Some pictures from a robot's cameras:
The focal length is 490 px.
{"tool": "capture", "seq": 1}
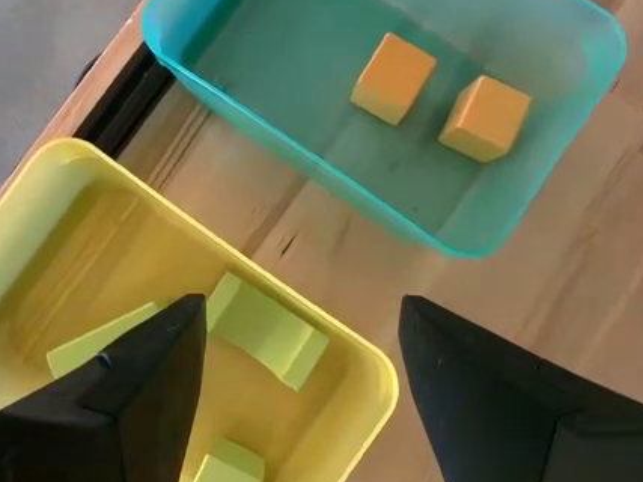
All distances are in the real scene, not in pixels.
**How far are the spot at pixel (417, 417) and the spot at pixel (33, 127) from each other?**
Close to 114.9 centimetres.

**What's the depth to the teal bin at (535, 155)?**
23.8 centimetres from the camera.

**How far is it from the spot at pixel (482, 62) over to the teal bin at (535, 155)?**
Estimated: 7.5 centimetres.

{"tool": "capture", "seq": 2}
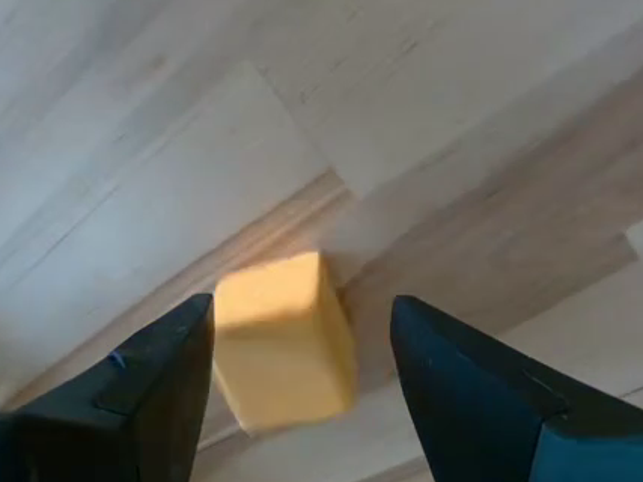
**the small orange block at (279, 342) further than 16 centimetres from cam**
No

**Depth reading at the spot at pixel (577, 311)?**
It's 13.1 centimetres away.

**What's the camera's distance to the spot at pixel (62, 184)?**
Roughly 11.8 centimetres.

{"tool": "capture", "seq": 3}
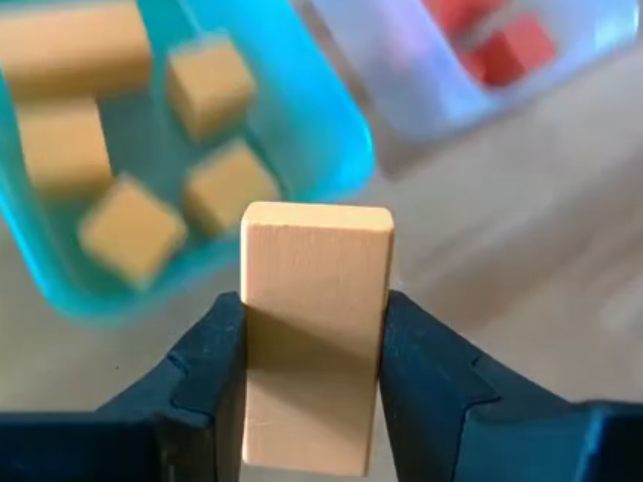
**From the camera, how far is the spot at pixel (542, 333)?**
Looks like 27.6 centimetres.

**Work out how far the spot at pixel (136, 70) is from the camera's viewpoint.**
20.7 centimetres from the camera.

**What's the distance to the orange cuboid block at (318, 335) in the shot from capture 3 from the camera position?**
The orange cuboid block at (318, 335) in the shot from capture 3 sits about 9.6 centimetres away.

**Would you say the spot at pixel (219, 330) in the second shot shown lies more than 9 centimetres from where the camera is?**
Yes

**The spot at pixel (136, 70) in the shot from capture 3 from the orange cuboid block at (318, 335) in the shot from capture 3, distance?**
Roughly 16.7 centimetres in a straight line.

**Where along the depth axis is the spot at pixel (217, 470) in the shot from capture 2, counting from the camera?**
About 16.6 centimetres.

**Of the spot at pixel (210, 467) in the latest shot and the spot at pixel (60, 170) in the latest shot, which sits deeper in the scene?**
It's the spot at pixel (60, 170) in the latest shot.

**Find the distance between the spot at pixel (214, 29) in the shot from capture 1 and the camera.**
I'd say 26.7 centimetres.

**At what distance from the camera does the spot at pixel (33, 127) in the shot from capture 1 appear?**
The spot at pixel (33, 127) in the shot from capture 1 sits about 107.5 centimetres away.

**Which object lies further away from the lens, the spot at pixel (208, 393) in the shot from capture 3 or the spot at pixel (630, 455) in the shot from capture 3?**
the spot at pixel (208, 393) in the shot from capture 3

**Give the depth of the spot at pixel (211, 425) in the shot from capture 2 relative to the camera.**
About 15.6 centimetres from the camera.

